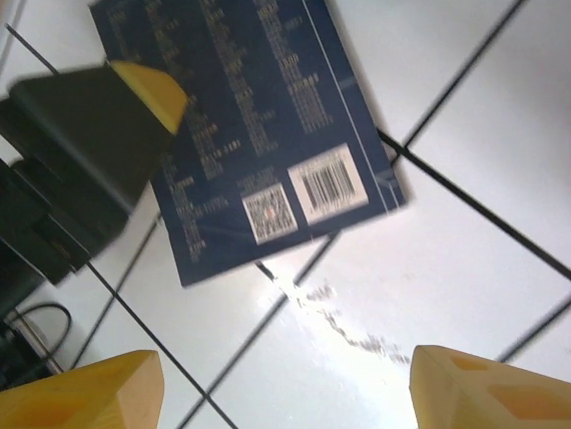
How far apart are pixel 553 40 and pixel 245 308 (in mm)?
202

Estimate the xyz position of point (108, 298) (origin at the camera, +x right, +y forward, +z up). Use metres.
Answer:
(-0.131, 0.289, -0.062)

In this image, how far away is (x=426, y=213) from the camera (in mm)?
195

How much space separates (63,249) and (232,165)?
0.101 meters

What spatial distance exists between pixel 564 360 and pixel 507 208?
72 mm

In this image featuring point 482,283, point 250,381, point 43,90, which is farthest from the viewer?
point 250,381

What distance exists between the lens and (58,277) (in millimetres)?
146

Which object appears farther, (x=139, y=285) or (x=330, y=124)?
(x=139, y=285)

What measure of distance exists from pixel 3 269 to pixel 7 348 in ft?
0.760

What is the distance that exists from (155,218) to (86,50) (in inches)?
5.10

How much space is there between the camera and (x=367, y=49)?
7.82 inches

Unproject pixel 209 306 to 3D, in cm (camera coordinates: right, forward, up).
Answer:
(-4.9, 25.2, -5.9)

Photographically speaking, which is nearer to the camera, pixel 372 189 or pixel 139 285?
pixel 372 189

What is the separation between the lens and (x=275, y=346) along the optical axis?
0.772ft

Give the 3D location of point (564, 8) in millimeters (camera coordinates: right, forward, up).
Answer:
(115, 166, 85)

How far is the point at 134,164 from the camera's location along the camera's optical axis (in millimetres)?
151

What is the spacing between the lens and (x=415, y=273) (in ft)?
0.654

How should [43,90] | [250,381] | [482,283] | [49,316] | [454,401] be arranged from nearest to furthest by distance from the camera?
1. [454,401]
2. [43,90]
3. [482,283]
4. [250,381]
5. [49,316]

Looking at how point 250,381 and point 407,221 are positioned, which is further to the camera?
point 250,381

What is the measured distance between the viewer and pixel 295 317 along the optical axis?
228mm

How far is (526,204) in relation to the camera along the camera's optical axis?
0.177m

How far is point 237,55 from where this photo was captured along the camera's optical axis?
21.6cm

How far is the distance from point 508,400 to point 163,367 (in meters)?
0.250
